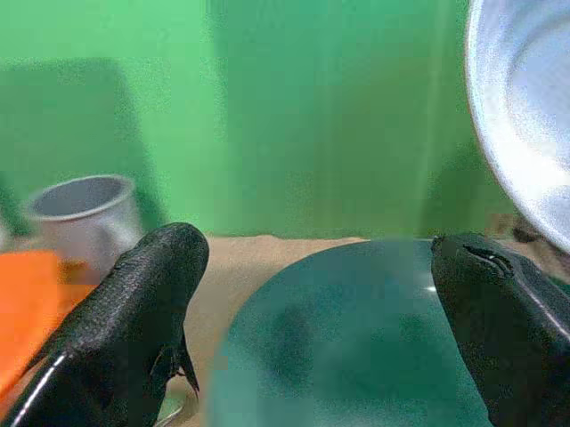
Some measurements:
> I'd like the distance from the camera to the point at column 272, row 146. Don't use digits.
Three hundred twenty millimetres.
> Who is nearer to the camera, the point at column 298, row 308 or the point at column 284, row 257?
The point at column 298, row 308.
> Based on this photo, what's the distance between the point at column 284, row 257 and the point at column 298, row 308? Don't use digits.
One hundred seventeen millimetres.
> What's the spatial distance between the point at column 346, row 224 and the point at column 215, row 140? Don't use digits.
One hundred forty-four millimetres.
